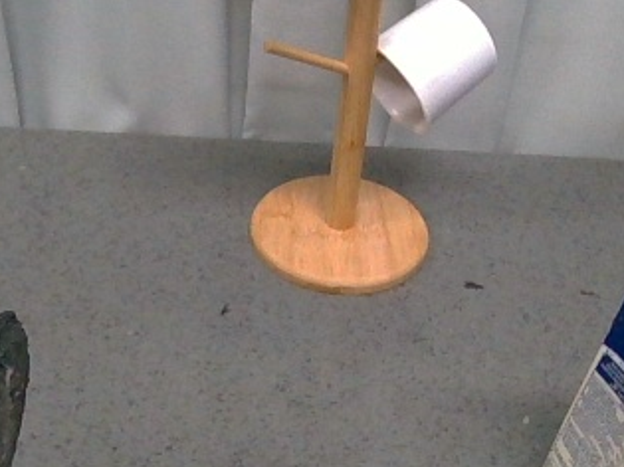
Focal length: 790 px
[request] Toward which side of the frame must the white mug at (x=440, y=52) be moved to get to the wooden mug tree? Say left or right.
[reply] left
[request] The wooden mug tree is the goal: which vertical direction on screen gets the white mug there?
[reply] down
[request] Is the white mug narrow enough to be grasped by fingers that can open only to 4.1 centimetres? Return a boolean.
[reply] false
